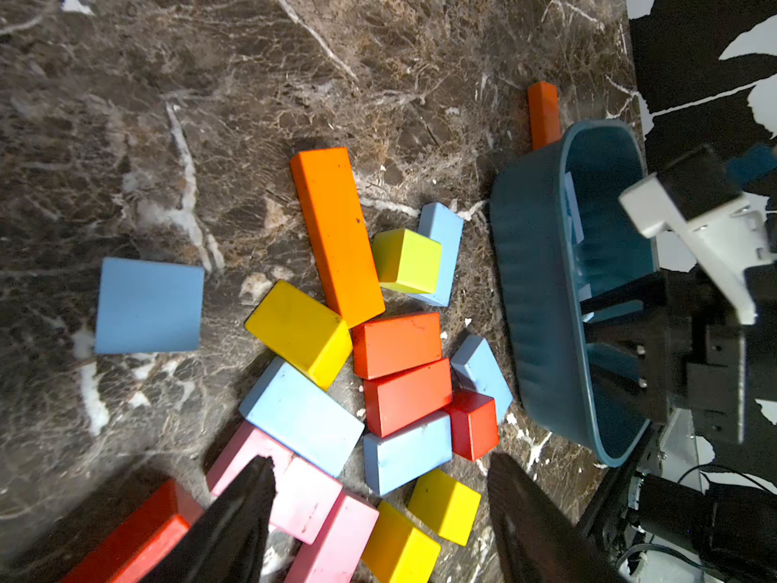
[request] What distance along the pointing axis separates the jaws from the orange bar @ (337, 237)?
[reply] About 4.0 inches.
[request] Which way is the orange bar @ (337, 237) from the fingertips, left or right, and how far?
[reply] Left: 0.8 inches.
